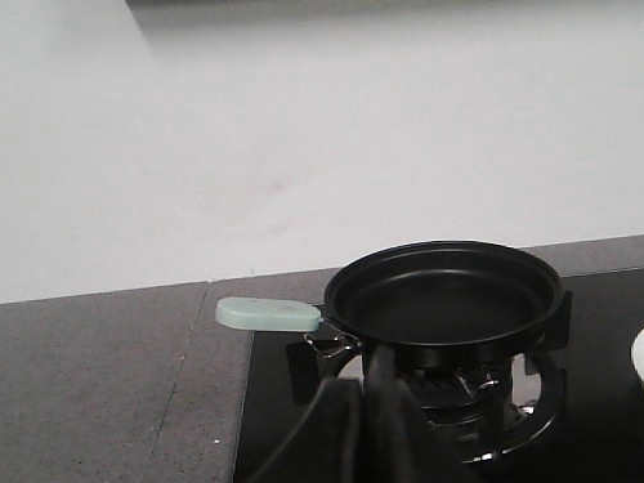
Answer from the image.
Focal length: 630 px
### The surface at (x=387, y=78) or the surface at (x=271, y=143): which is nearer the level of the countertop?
The surface at (x=271, y=143)

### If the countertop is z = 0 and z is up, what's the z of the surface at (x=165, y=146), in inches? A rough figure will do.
Roughly 6 inches

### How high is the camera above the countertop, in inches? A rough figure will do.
Roughly 11 inches

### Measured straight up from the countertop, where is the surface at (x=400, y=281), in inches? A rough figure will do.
Roughly 3 inches

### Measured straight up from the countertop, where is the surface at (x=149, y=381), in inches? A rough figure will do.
Roughly 0 inches

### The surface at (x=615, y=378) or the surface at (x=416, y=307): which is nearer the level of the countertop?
The surface at (x=615, y=378)

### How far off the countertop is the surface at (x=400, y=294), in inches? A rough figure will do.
Roughly 3 inches

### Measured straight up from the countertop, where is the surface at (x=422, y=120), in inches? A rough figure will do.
Roughly 6 inches

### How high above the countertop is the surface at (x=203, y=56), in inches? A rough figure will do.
Roughly 9 inches

